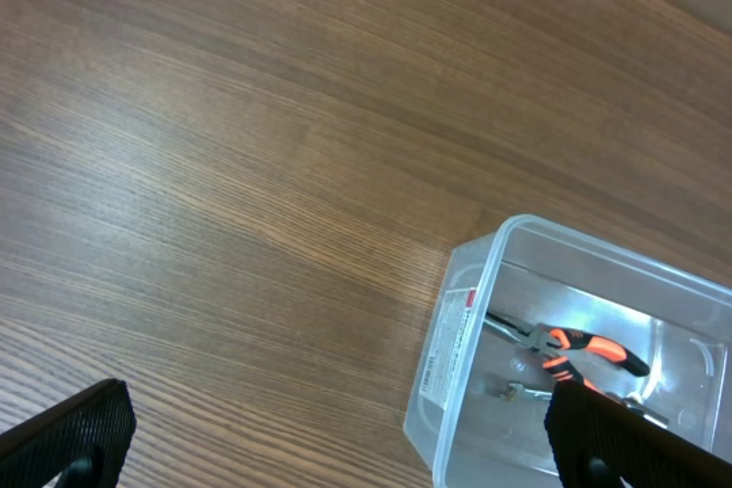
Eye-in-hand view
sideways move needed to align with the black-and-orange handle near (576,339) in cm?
20 centimetres right.
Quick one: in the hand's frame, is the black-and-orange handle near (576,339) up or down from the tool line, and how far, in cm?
16 centimetres down.
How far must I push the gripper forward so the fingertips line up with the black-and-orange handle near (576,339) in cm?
23 centimetres.
